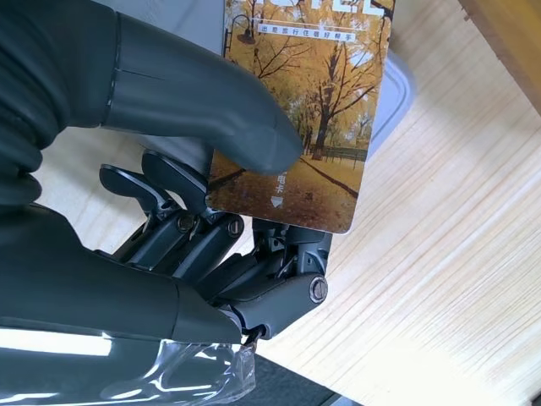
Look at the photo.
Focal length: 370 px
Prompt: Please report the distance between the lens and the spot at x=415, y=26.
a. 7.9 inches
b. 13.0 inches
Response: a. 7.9 inches

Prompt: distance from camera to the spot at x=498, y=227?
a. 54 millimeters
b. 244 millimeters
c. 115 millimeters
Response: b. 244 millimeters

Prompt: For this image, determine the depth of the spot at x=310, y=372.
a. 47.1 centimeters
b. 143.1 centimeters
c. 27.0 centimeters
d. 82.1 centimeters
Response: c. 27.0 centimeters

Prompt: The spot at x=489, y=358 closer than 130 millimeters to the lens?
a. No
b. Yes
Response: a. No

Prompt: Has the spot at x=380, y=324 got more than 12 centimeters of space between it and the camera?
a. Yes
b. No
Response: a. Yes

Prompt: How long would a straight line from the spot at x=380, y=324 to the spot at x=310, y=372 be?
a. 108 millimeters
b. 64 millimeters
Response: b. 64 millimeters

